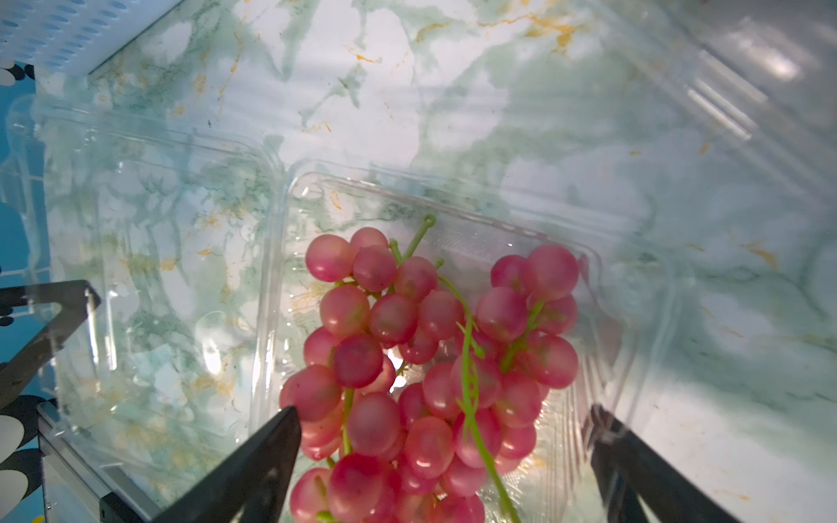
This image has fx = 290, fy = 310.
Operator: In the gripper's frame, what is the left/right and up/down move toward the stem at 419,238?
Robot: 0.4 inches left, 1.1 inches up
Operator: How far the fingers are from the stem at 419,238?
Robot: 3.3 inches
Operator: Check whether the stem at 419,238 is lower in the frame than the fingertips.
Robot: no
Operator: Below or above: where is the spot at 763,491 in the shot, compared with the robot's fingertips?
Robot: below
